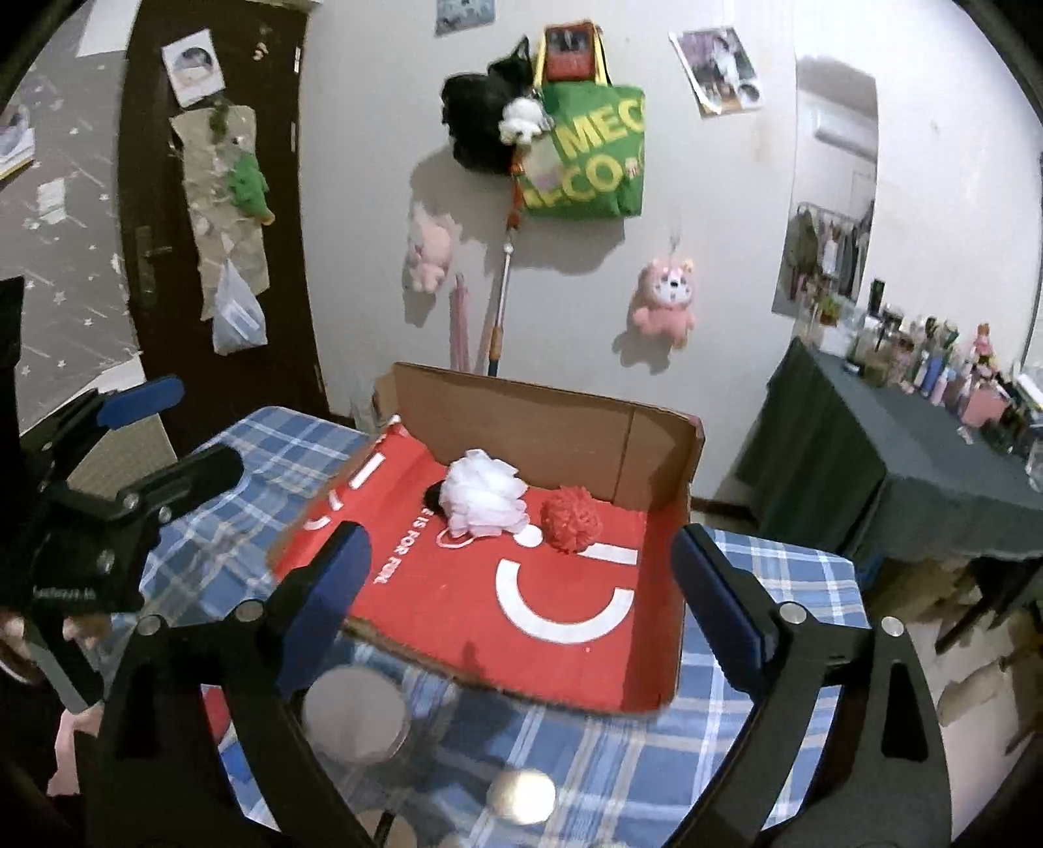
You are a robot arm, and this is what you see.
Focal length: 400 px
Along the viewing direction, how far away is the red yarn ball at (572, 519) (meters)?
0.379
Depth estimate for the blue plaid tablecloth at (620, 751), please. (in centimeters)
22.2
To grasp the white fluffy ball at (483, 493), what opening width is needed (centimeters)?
9.2
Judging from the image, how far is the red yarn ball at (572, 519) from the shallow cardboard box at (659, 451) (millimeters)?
120
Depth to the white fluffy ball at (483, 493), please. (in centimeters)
39.6
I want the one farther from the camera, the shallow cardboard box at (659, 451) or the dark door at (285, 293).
dark door
